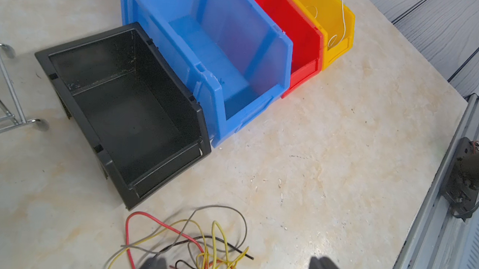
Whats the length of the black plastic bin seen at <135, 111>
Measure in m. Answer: 0.183 metres
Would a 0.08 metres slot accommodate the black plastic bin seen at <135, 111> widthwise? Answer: Nope
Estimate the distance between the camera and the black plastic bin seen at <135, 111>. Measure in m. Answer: 0.339 metres
